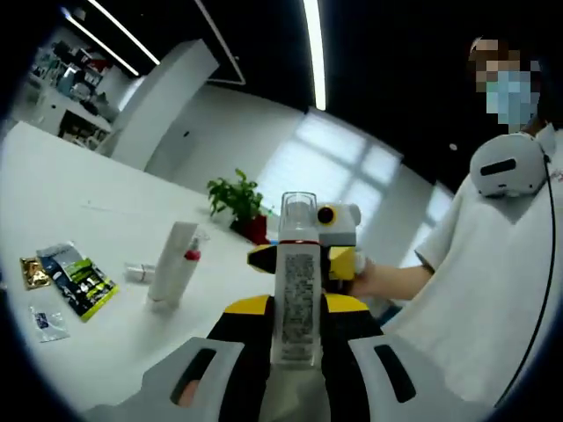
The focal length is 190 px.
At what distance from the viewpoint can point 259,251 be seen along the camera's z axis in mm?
189

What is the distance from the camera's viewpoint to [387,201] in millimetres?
2429

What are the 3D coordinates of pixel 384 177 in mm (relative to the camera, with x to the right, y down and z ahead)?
(1483, -494, 2476)

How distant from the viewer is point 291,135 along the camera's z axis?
2735mm

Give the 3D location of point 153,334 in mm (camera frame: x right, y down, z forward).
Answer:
(-212, 200, 193)

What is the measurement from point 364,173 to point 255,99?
2271 millimetres

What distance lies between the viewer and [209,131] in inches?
114.96

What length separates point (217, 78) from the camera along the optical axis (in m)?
3.039

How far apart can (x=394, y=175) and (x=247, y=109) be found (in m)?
2.670

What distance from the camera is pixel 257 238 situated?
3.933 ft

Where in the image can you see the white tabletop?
[79, 201]

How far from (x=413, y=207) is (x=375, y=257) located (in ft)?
3.190

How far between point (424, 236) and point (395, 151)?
1.398 meters

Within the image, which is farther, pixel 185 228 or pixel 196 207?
pixel 196 207

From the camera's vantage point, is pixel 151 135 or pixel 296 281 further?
pixel 151 135

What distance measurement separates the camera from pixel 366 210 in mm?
2463

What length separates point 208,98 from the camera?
3074mm

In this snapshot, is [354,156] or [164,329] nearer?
[164,329]
